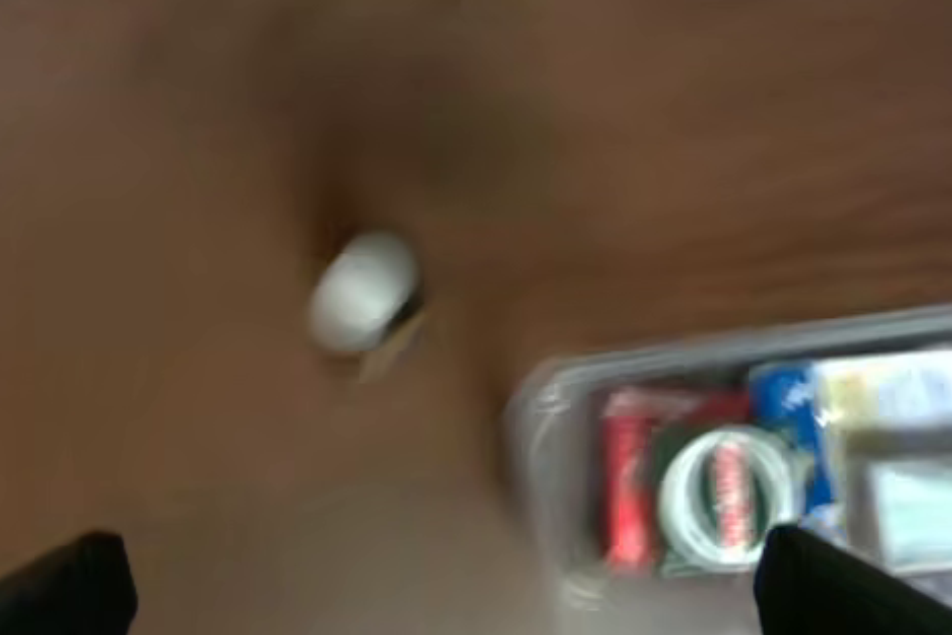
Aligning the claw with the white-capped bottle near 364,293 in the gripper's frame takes 25 mm left and 28 mm down.
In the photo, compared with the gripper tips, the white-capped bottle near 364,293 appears higher.
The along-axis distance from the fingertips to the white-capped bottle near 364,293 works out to 164 mm.
